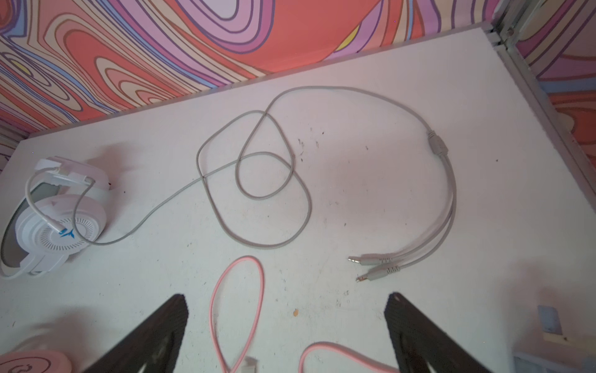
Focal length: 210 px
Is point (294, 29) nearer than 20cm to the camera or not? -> nope
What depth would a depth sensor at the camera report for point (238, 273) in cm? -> 28.3
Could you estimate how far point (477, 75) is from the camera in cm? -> 30.3
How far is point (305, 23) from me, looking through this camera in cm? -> 37.1
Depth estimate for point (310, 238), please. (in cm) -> 27.6
